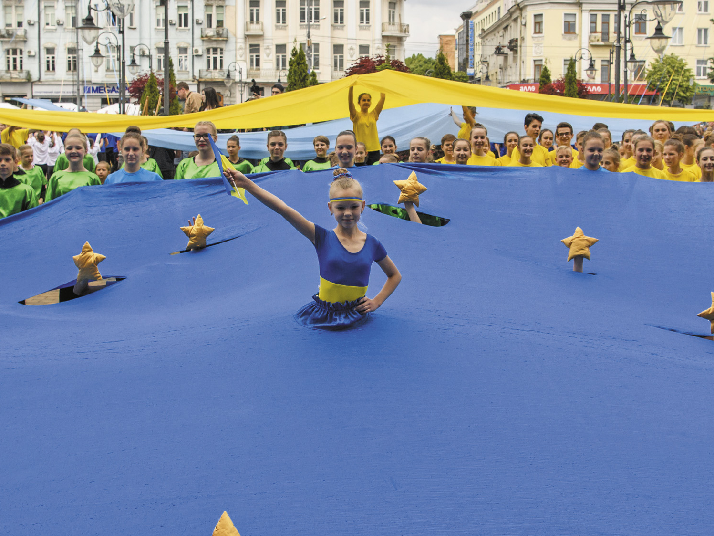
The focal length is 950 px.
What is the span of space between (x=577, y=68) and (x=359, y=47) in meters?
16.2

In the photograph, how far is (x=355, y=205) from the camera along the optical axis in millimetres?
4152

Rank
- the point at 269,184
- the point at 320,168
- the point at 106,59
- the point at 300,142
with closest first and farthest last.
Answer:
the point at 269,184 < the point at 320,168 < the point at 300,142 < the point at 106,59

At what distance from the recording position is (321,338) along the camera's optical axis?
4196 mm

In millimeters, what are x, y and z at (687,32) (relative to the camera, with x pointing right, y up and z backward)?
(23467, 16764, -65888)

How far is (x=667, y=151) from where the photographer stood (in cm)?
803

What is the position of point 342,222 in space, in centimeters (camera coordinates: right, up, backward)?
(-6, 20, -420)

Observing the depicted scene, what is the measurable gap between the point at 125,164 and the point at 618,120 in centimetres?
1021

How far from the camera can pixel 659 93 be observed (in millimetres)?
48874

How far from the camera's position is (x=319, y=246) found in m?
4.28

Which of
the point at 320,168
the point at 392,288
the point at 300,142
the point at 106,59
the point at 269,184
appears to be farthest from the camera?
the point at 106,59

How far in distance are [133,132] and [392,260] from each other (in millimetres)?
3424

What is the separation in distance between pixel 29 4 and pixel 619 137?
58.4m

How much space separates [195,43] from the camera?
65.7 metres

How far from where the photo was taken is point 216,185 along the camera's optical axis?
7.34m

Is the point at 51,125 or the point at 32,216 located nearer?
the point at 32,216

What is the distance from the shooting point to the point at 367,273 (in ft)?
14.0

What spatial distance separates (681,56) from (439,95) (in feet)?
205

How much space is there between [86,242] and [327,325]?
3.20 metres

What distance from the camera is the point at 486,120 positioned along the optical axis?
1517 cm

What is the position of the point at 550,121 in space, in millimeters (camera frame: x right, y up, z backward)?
(3975, 2999, -19188)

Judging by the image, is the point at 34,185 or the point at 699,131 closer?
the point at 34,185

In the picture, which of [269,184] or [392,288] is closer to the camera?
[392,288]
